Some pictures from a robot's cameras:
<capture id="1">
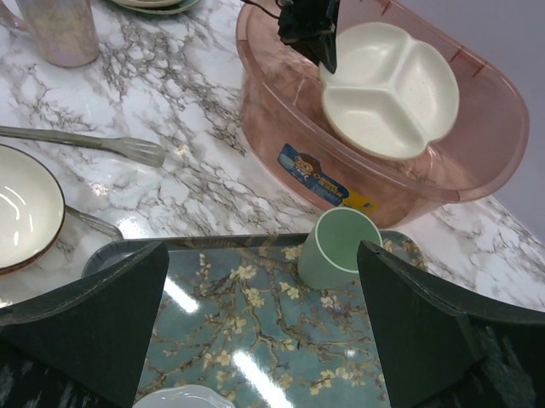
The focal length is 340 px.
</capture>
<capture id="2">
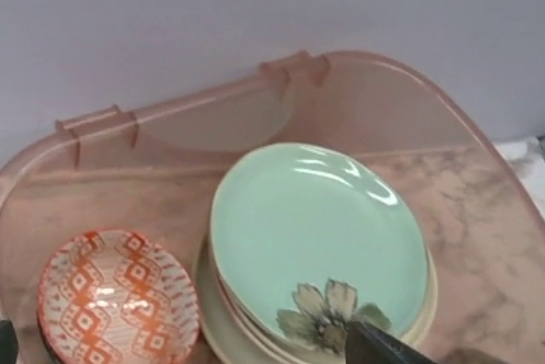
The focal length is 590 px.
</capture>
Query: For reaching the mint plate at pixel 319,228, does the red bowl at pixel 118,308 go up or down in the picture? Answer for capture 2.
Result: up
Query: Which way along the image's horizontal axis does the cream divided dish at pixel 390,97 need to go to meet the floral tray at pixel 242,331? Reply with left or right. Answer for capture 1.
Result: left
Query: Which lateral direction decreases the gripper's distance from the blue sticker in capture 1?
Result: right
